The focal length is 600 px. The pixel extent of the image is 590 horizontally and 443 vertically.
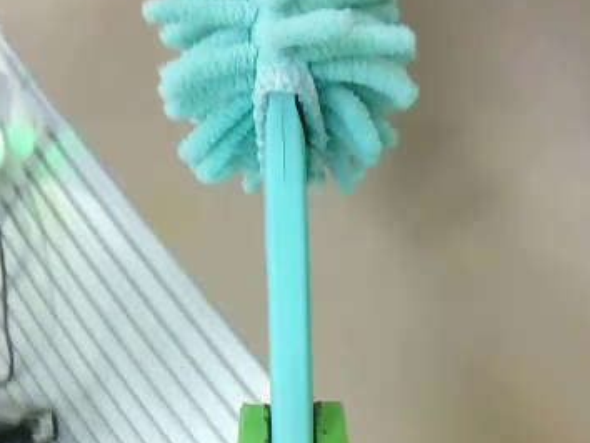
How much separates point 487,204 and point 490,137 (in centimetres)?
4.0

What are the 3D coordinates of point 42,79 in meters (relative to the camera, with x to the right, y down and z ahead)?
(-0.223, -0.130, 0.494)

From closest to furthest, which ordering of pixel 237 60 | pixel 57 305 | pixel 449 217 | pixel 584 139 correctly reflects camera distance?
pixel 237 60 → pixel 584 139 → pixel 449 217 → pixel 57 305

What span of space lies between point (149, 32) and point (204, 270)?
191 millimetres

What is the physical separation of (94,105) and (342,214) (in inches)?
9.05

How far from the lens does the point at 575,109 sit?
32.3cm

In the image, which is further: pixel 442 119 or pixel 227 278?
pixel 227 278

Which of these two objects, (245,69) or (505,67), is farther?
(505,67)

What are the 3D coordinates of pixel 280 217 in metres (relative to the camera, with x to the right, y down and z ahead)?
(-0.003, -0.001, 0.128)

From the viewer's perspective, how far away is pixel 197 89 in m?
0.135

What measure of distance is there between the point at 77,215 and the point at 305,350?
592mm

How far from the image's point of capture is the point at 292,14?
0.131m

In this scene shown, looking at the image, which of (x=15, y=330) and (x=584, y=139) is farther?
(x=15, y=330)

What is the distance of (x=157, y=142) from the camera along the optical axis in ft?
1.445

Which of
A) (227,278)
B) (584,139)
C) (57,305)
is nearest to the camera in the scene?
(584,139)

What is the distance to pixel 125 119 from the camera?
0.454 m

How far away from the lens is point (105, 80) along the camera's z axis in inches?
18.24

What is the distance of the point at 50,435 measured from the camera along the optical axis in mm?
665

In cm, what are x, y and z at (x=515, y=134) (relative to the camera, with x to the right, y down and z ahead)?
(13.1, -5.3, 33.8)

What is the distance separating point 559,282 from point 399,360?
11.0 cm

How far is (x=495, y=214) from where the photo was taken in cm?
34.3

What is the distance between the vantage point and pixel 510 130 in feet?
1.113

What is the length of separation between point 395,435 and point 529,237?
0.150 m
